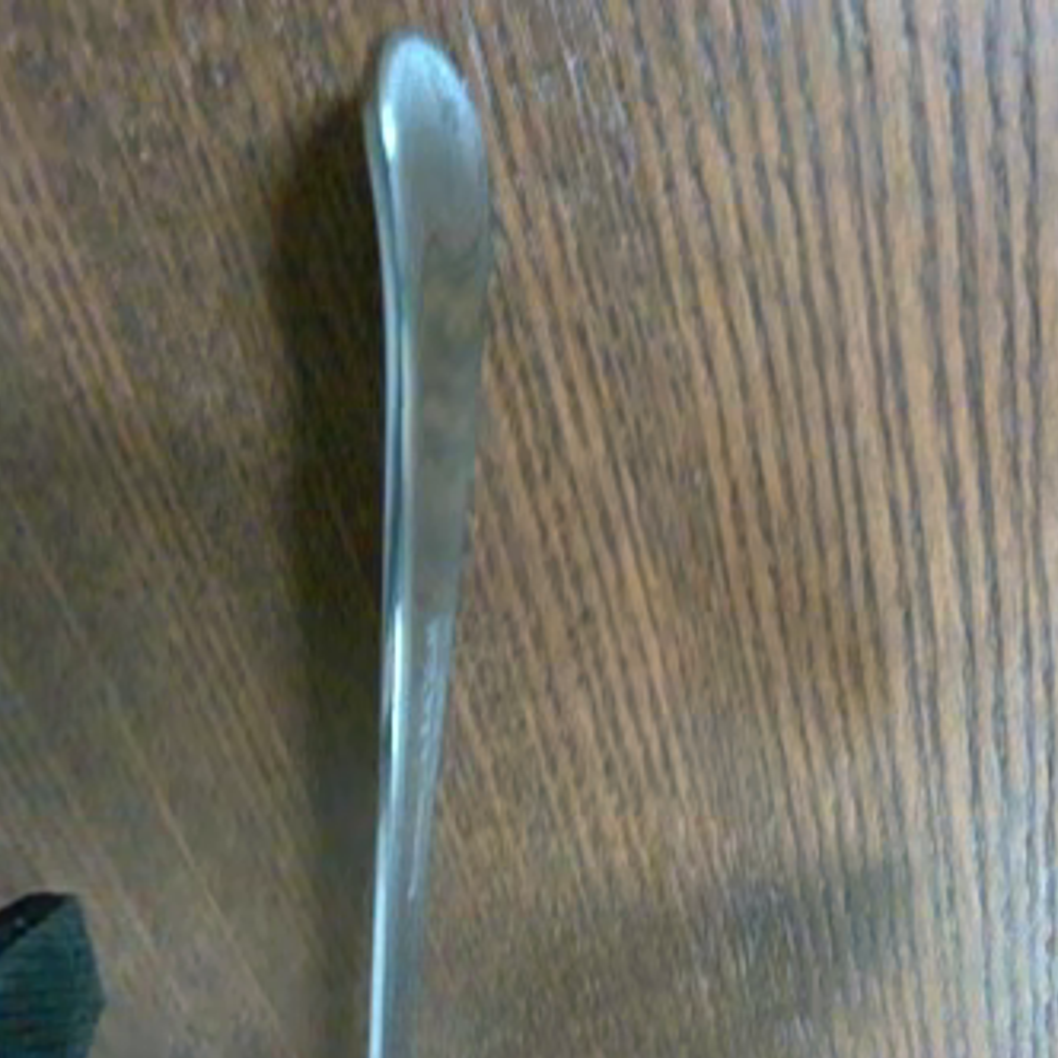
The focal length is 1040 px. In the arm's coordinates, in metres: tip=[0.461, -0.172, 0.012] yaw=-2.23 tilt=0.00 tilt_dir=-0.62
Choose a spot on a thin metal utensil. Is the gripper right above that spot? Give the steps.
Thin metal utensil: at (425, 144)
Where the gripper would land: (567, 819)
Gap right in the image ≈ -0.011 m
Gap up in the image ≈ 0.068 m
Image right, in the arm's axes = (cos(yaw), sin(yaw)) = (cos(-2.23), sin(-2.23)) = (-0.612, -0.790)
Image up, in the arm's axes = (-sin(yaw), cos(yaw)) = (0.790, -0.612)
Move = gap right × image right + gap up × image up = -0.011 × (-0.612, -0.790) + 0.068 × (0.790, -0.612) = (0.060, -0.033) m
Goal = tip + move = (0.461, -0.172) + (0.060, -0.033) = (0.521, -0.205) m
Length of the move = √(0.060² + (-0.033)²) = 0.068 m
Lined up (within 0.02 m)? 0.068 ≥ 0.02, so no
